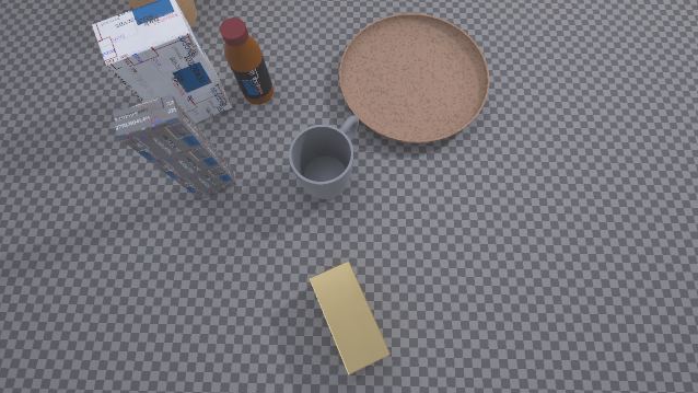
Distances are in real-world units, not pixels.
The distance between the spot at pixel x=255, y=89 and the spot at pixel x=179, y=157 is 164 mm.
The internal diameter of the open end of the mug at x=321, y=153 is 70 mm.
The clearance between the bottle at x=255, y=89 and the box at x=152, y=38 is 22 mm.
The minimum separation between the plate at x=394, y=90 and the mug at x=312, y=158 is 13 mm.
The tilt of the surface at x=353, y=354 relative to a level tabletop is 0°.
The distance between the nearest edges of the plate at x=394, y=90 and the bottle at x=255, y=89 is 98 mm.
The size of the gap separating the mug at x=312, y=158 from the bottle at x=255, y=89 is 109 mm.
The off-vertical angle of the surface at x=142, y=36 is 90°.
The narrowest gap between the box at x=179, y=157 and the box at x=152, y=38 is 82 mm.
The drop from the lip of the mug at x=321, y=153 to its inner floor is 75 mm.
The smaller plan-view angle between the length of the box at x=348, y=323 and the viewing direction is 24°.
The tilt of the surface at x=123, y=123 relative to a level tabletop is 0°.
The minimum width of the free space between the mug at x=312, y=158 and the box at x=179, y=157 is 84 mm.
